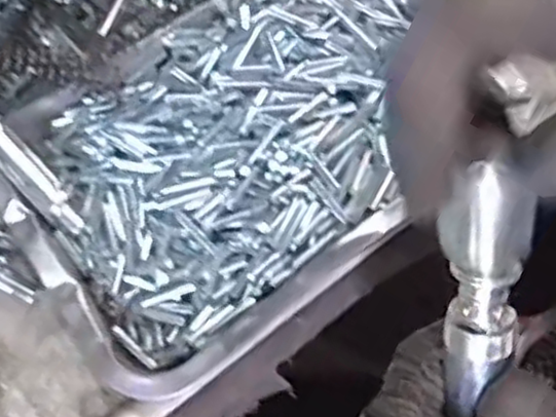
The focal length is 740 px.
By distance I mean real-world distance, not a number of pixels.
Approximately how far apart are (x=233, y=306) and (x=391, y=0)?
19.5cm

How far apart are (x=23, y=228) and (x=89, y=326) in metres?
0.060

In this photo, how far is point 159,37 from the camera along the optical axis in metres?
0.419

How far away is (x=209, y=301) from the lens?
0.364 m

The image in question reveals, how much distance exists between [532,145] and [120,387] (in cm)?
22.0

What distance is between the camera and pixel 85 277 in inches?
14.81

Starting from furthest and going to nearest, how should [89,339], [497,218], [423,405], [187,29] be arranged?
[187,29] > [89,339] > [423,405] > [497,218]

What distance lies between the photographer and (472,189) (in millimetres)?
226

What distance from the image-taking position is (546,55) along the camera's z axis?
8.33 inches

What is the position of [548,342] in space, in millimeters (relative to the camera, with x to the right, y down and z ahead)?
(233, 115, 618)

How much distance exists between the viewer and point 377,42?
1.336 ft

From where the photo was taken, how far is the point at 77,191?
392 millimetres

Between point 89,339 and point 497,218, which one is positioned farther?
point 89,339

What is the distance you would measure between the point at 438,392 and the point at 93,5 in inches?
12.09

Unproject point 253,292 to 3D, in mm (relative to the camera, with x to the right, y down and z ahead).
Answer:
(-12, 41, 361)

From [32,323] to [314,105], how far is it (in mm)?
186

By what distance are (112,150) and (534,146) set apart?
9.43 inches

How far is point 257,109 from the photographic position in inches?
15.11

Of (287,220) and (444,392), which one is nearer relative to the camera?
(444,392)

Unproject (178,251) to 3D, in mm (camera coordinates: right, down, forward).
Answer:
(-49, 21, 368)

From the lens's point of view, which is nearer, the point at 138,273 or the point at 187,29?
the point at 138,273

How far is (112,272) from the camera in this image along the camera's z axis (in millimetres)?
374

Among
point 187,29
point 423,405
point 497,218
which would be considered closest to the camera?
point 497,218
